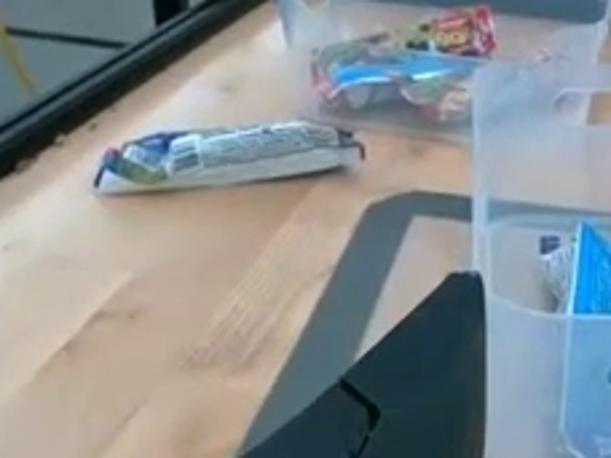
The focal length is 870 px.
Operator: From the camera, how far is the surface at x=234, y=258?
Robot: ~42.3 centimeters
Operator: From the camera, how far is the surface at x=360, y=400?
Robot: ~7.3 centimeters
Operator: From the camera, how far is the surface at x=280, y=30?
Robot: ~69.3 centimeters
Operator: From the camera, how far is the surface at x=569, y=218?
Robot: ~42.6 centimeters
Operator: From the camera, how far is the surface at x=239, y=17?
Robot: ~71.3 centimeters
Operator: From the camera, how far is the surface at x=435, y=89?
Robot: ~52.5 centimeters
